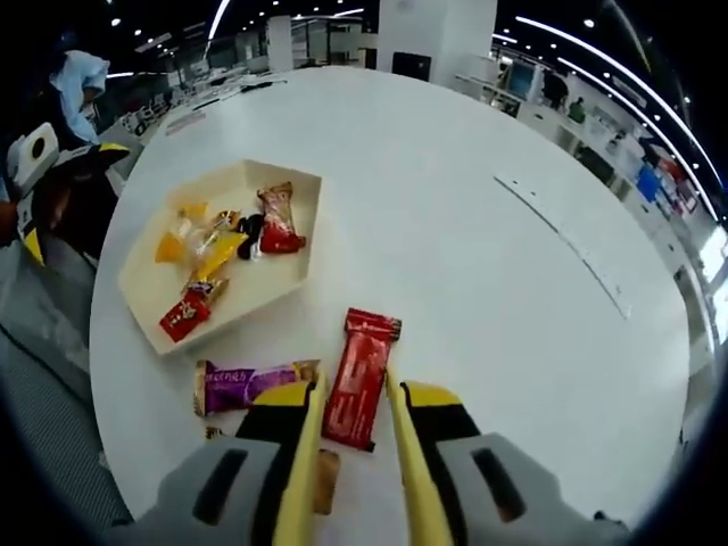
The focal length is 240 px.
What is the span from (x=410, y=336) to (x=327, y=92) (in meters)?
0.727

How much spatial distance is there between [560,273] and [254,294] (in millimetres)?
301

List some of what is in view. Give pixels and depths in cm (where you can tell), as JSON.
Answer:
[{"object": "red snack packet", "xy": [362, 377], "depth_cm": 13.0}, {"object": "cream hexagonal tray", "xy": [142, 299]}, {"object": "purple packet", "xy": [245, 385], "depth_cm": 11.8}, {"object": "thin white strip", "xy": [573, 243]}]

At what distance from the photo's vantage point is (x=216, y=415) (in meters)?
0.119

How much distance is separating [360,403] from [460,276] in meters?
0.128

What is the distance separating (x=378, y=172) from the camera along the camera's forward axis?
0.892ft

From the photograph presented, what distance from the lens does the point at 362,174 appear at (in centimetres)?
26.8

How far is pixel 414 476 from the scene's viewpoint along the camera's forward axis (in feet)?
0.154

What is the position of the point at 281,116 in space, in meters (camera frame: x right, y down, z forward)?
(-0.170, -0.354, 0.414)

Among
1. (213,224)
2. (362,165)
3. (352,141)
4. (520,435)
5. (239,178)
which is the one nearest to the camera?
(520,435)

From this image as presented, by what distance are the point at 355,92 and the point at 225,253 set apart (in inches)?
26.15

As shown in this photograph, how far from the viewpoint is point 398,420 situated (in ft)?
0.252

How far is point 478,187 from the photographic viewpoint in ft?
0.880

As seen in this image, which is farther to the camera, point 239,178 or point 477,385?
point 239,178

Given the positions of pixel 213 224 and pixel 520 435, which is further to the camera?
pixel 213 224

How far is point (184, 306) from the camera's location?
14.1 centimetres

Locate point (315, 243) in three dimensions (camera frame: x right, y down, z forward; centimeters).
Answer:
(-3.8, -3.0, 20.3)

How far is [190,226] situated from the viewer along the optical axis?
193 mm
